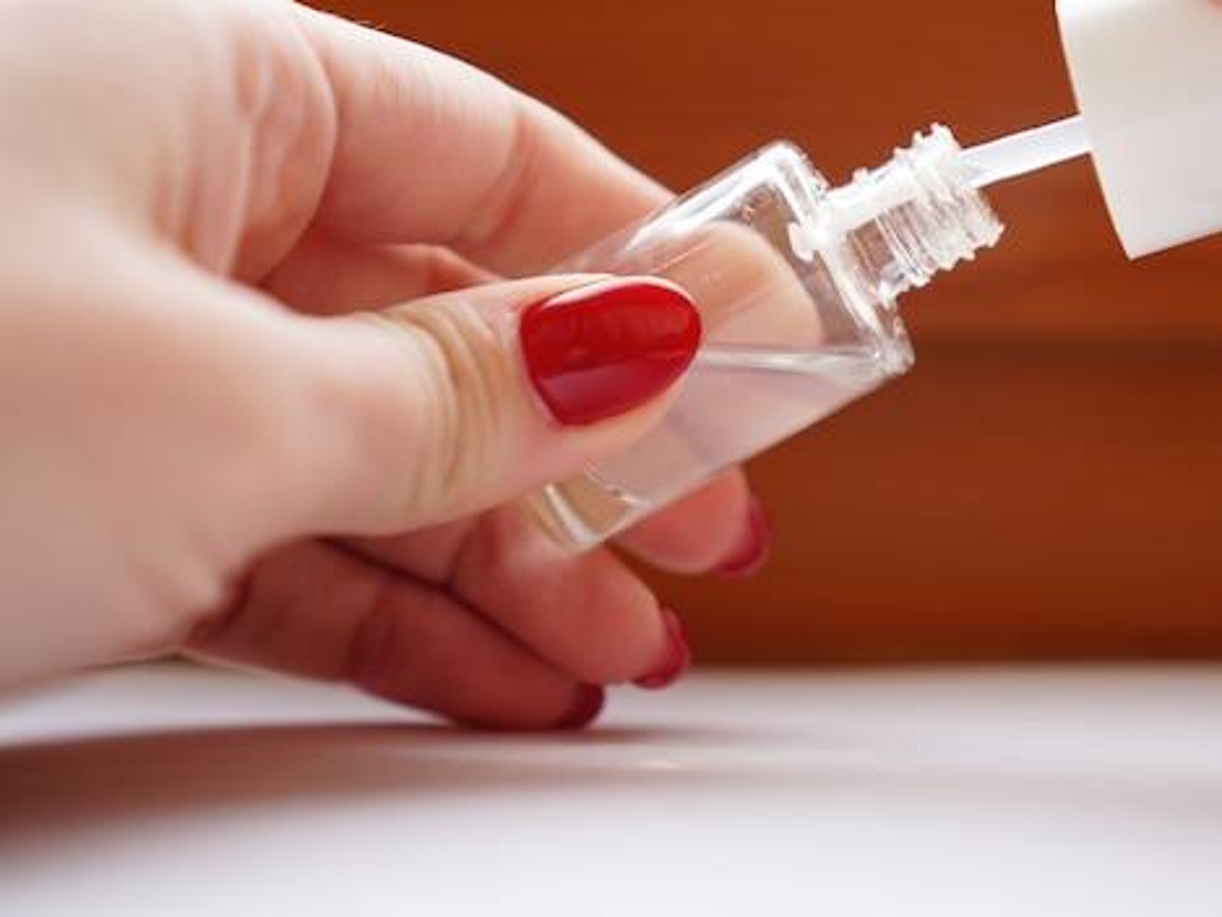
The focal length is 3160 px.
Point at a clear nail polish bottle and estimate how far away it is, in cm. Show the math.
Location: (777, 311)
Endpoints: (548, 530), (949, 139)
Span in the image = √((949 − 548)² + (530 − 139)²) = 560 px
Actual span ≈ 5.0 cm
Depth = focal length × actual span ÷ span in the image = 3160 × 5.0 ÷ 560 = 28.2 cm
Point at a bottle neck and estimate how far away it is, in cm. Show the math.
Location: (908, 217)
Endpoints: (803, 253), (978, 191)
Span in the image = √((978 − 803)² + (253 − 191)²) = 186 px
Actual span ≈ 1.6 cm
Depth = focal length × actual span ÷ span in the image = 3160 × 1.6 ÷ 186 = 27.2 cm
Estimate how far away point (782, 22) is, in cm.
37.0
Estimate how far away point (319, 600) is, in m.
0.322
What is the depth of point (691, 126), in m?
0.372
